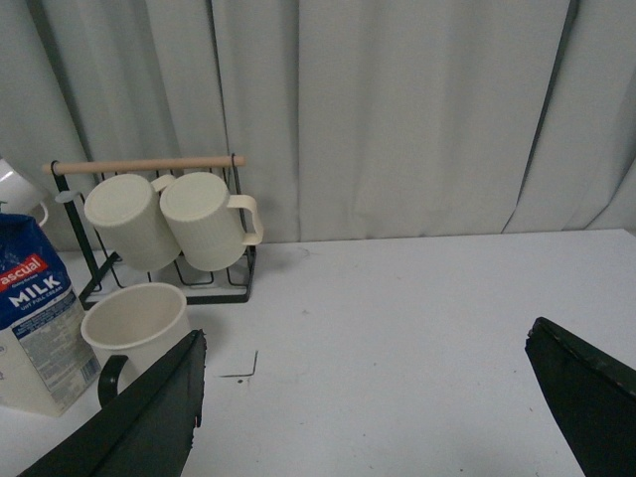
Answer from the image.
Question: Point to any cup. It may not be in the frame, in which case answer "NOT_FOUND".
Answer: column 137, row 320

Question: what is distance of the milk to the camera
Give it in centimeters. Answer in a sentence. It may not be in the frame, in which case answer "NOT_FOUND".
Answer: Along the camera's viewing axis, the milk is 34 cm out.

